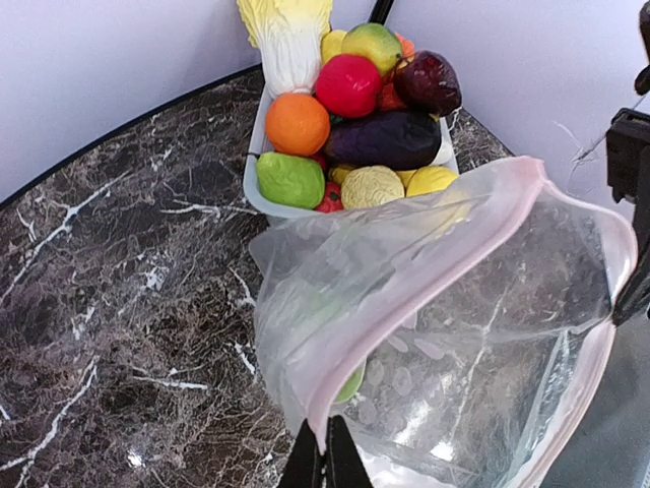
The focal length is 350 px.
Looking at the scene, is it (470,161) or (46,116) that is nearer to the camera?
(46,116)

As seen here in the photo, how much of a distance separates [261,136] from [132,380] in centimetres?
30.8

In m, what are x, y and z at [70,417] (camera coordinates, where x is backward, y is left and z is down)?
(-0.286, 0.272, 0.190)

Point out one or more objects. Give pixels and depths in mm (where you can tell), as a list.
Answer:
- cabbage (287,41): 374 mm
- pink zipper (361,345)
- pale tray (251,175): 352 mm
- aubergine (392,139): 360 mm
- red ball (348,84): 348 mm

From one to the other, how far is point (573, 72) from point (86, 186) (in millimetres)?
900

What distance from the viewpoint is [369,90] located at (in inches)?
14.02

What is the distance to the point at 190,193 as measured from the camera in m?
0.45

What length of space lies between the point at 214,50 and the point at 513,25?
609mm

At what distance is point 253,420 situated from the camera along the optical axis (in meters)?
0.34

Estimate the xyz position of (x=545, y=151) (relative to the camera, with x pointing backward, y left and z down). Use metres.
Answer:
(-0.672, -0.535, -0.217)

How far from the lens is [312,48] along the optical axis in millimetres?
377

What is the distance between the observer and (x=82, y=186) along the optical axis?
412 mm

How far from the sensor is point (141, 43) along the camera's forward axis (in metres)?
0.40

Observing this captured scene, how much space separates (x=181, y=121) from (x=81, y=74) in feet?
0.59

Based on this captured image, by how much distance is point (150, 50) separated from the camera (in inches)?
16.74

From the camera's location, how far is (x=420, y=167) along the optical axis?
14.84 inches

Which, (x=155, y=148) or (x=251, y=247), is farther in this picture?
(x=155, y=148)

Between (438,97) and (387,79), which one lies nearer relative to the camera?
(438,97)
